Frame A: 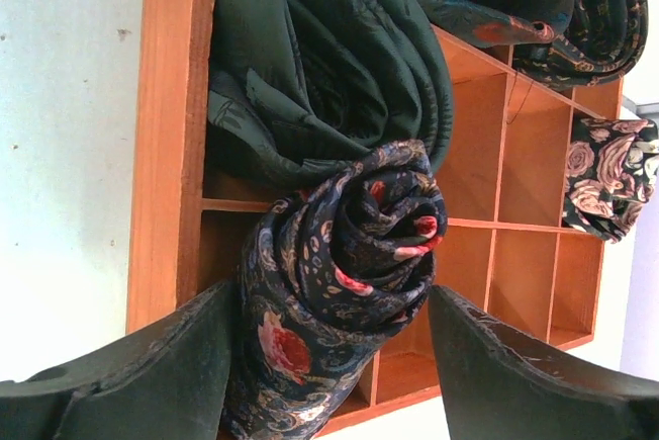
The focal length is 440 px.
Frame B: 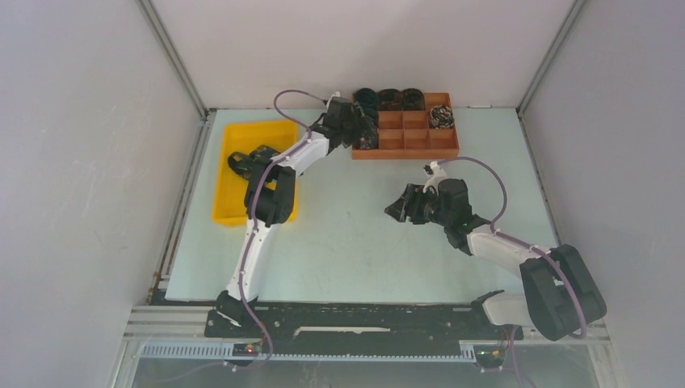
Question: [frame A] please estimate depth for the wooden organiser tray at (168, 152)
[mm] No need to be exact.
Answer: 135 millimeters

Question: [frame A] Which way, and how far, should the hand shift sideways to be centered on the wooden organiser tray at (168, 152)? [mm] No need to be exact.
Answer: Left 49 millimeters

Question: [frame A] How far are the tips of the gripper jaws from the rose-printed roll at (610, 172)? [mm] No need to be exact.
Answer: 229 millimeters

